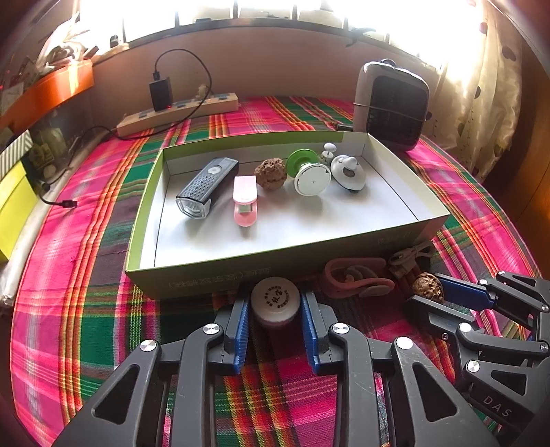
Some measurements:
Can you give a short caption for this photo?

A robot gripper holds a small round object in front of an open box of odds and ends on a plaid tablecloth.

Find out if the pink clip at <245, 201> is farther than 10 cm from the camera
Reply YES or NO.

YES.

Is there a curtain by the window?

Yes, on the right.

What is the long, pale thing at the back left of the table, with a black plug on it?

A power strip.

